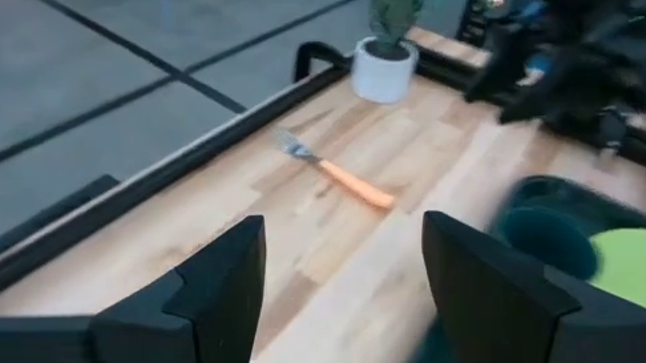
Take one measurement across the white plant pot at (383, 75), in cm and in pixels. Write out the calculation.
Real size ≈ 9.9 cm
Opposite edges: (352, 66), (412, 75)
Apparent size = √((412 − 352)² + (75 − 66)²) = 61 px
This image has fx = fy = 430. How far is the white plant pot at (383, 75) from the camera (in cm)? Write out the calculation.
Distance = focal length × real size / apparent size = 430 × 9.9 / 61 = 69.8 cm
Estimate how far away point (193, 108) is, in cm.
214.3
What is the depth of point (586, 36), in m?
0.341
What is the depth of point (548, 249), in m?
0.391
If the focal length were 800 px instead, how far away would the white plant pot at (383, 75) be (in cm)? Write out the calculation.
Distance = focal length × real size / apparent size = 800 × 9.9 / 61 = 129.8 cm
